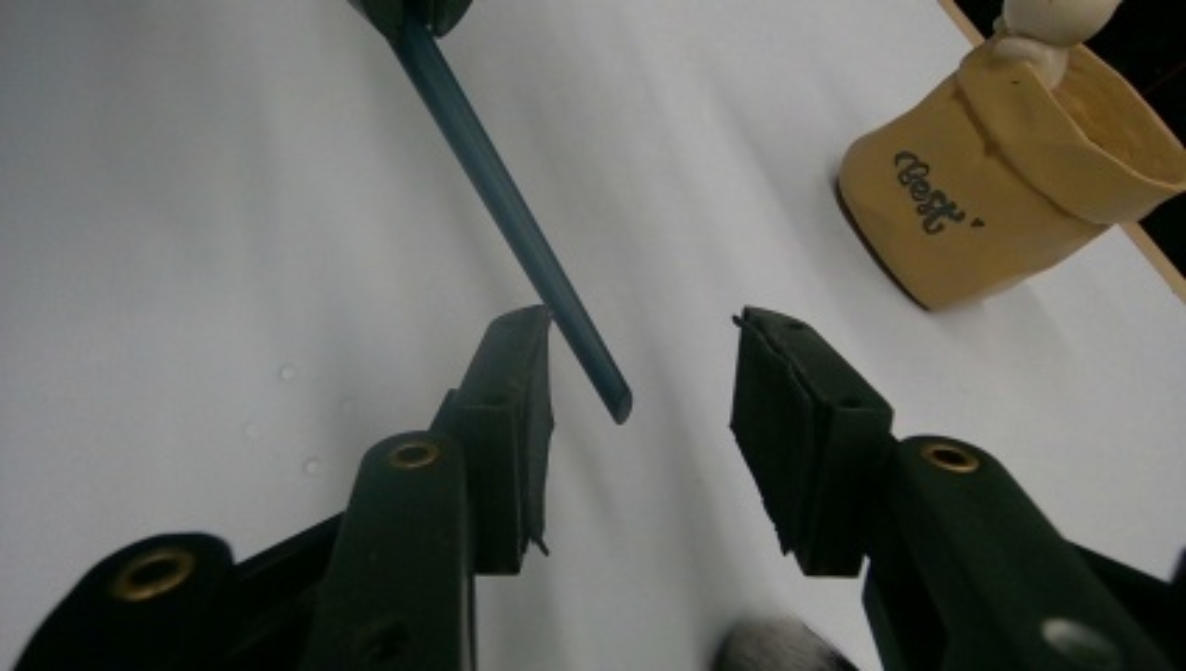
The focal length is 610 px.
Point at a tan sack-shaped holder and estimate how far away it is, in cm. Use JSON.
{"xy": [999, 174], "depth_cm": 19.4}
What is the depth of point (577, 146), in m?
0.21
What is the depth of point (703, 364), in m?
0.18
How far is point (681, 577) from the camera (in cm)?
14.4
